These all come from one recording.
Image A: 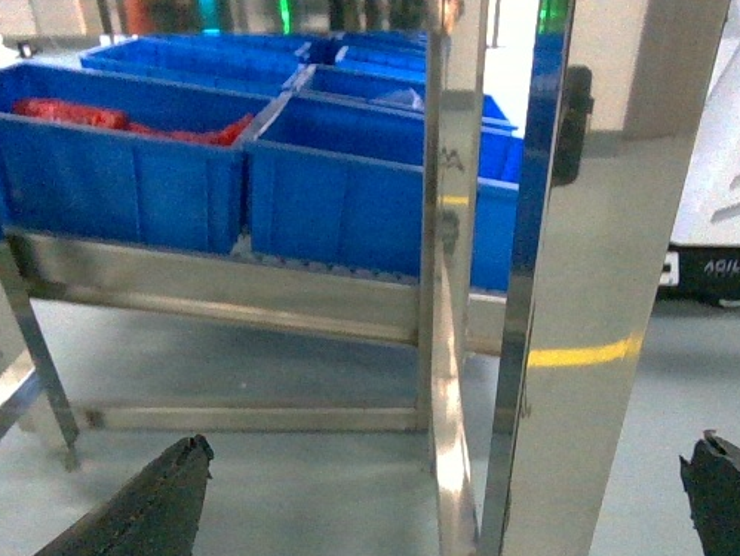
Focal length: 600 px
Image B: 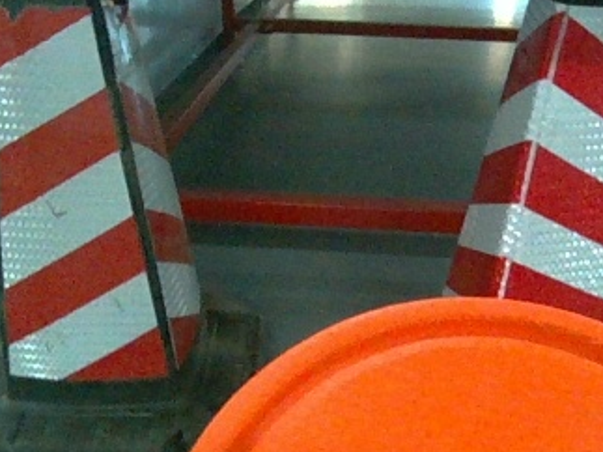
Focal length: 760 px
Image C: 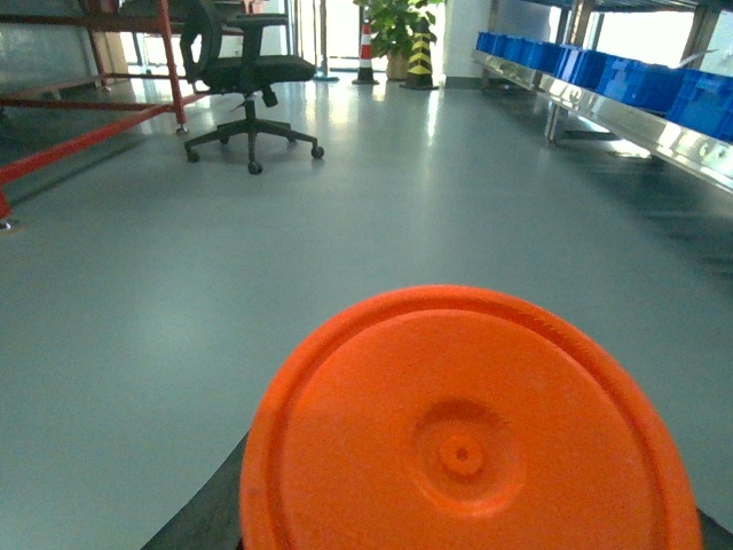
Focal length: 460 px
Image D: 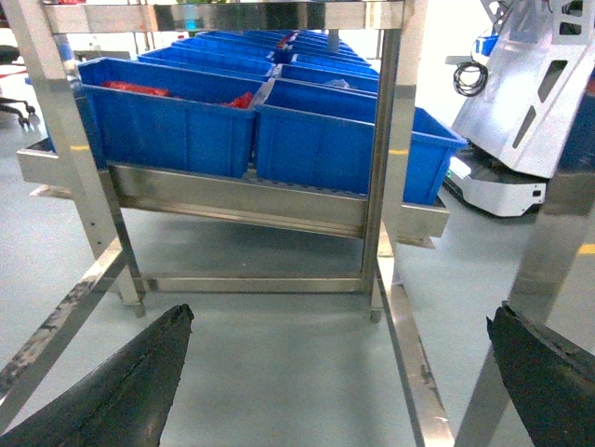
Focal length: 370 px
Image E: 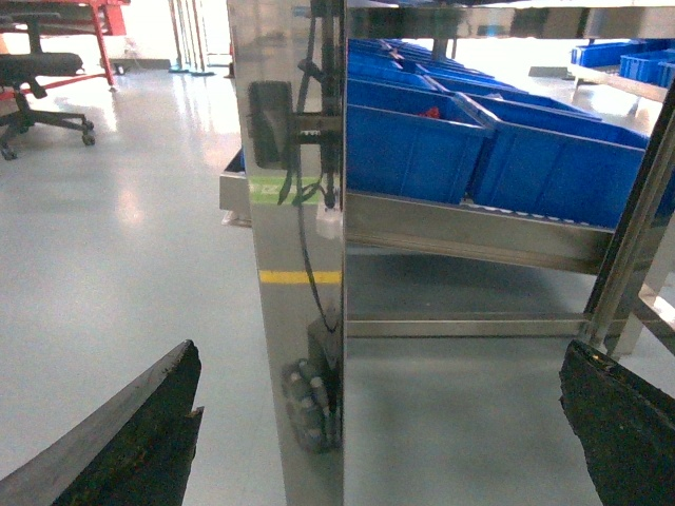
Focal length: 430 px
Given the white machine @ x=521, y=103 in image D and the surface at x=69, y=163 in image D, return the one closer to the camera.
Between the white machine @ x=521, y=103 in image D and the surface at x=69, y=163 in image D, the one more in the foreground is the surface at x=69, y=163 in image D.
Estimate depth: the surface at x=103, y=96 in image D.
The camera sees the surface at x=103, y=96 in image D at a depth of 31.0 in.
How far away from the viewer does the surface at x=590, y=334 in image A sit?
From the lens, the surface at x=590, y=334 in image A is about 7.3 in away.
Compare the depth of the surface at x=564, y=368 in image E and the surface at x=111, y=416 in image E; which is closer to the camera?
The nearer to the camera, of the surface at x=564, y=368 in image E and the surface at x=111, y=416 in image E, is the surface at x=111, y=416 in image E.
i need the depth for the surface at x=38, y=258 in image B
The z-distance from the camera to the surface at x=38, y=258 in image B is 32.4 in.
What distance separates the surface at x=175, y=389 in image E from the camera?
Along the camera's viewing axis, the surface at x=175, y=389 in image E is 3.4 in out.
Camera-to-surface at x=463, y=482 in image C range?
The scene depth at the surface at x=463, y=482 in image C is 2.8 in.
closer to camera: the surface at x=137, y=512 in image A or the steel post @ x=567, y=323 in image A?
Comparing the surface at x=137, y=512 in image A and the steel post @ x=567, y=323 in image A, the smaller distance from the camera belongs to the surface at x=137, y=512 in image A.
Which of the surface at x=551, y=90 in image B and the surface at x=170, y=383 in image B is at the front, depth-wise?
Between the surface at x=551, y=90 in image B and the surface at x=170, y=383 in image B, the one closer to the camera is the surface at x=551, y=90 in image B.
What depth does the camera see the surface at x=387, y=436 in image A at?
The surface at x=387, y=436 in image A lies at roughly 38.0 in from the camera.
